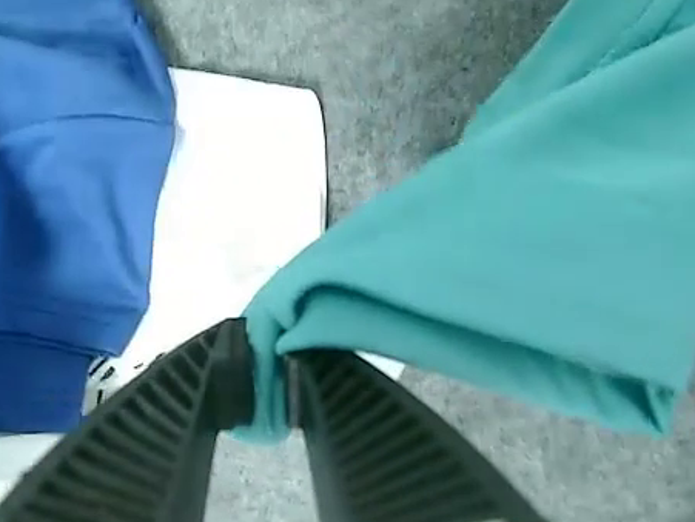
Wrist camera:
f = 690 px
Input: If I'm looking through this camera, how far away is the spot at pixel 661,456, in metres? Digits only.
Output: 0.266
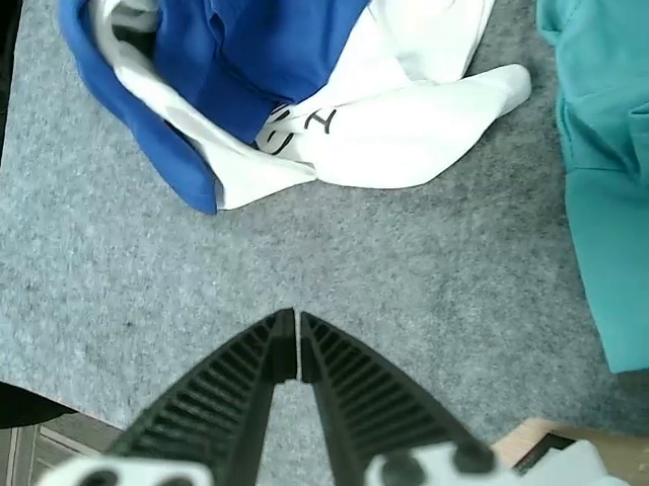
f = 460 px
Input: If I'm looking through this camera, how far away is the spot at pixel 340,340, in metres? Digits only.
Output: 0.116
